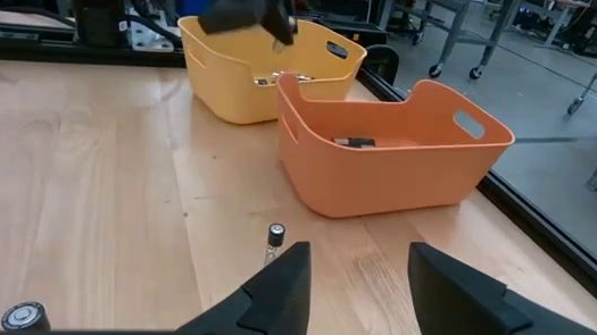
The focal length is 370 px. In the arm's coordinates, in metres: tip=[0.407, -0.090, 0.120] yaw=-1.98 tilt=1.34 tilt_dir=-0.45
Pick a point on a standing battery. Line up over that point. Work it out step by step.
Standing battery: at (274, 235)
Going straight down, the gripper lands: below the image
Offset right in the image: about -0.031 m
Offset up in the image: about 0.098 m
Image right, in the arm's axes = (cos(yaw), sin(yaw)) = (cos(-1.98), sin(-1.98)) = (-0.398, -0.917)
Image up, in the arm's axes = (-sin(yaw), cos(yaw)) = (0.917, -0.398)
Move = offset right * image right + offset up * image up = -0.031 * (-0.398, -0.917) + 0.098 * (0.917, -0.398) = (0.102, -0.011) m
Goal = tip + move = (0.407, -0.090) + (0.102, -0.011) = (0.509, -0.101) m
Length of the move = sqrt(0.102^2 + (-0.011)^2) = 0.103 m
Lined up before the move (within 0.02 m)? 0.103 >= 0.02, so no
